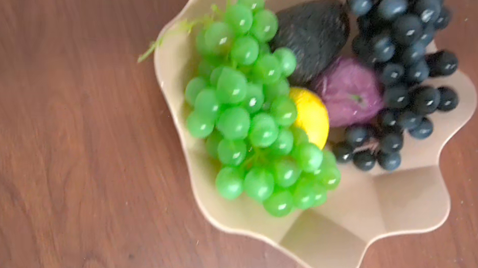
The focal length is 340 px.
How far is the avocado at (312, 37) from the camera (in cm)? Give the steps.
Real span ≈ 4.9 cm
Endpoints: (296, 5), (327, 66)
Apparent span = √((327 - 296)² + (66 - 5)²) = 68 px
Depth = focal length · real span / apparent span = 340 · 4.9 / 68 = 24.5 cm
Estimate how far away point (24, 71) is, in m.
0.25
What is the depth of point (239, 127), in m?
0.20
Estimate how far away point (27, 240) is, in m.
0.23
